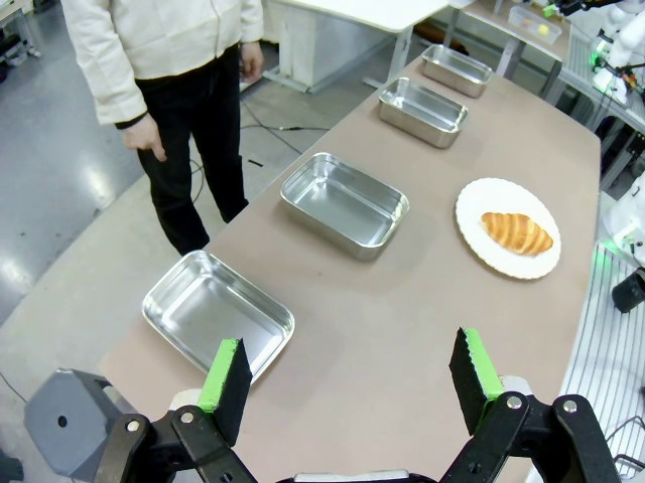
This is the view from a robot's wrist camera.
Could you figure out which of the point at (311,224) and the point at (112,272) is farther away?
point at (112,272)

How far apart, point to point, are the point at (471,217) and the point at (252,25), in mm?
729

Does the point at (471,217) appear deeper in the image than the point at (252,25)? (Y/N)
N

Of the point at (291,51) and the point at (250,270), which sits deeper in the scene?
point at (291,51)

